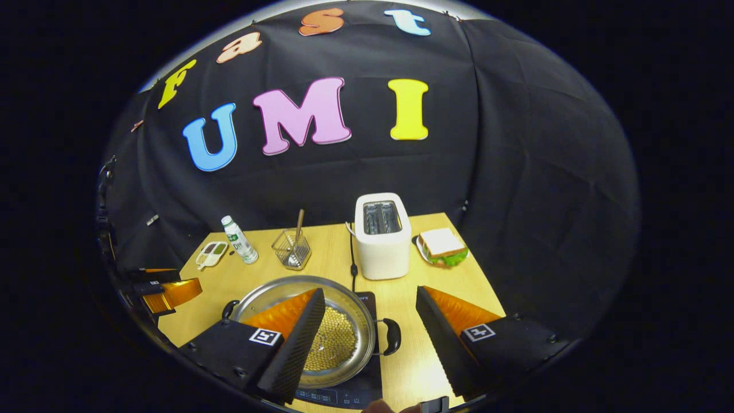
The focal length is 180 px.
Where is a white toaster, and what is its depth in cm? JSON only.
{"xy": [381, 236], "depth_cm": 39.0}
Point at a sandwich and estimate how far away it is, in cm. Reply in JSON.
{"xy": [441, 246], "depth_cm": 47.1}
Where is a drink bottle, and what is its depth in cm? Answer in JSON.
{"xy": [239, 240], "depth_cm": 50.2}
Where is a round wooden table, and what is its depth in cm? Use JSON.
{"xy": [453, 275], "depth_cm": 43.2}
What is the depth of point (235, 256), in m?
0.59
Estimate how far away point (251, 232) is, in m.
0.74
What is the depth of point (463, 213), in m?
0.96
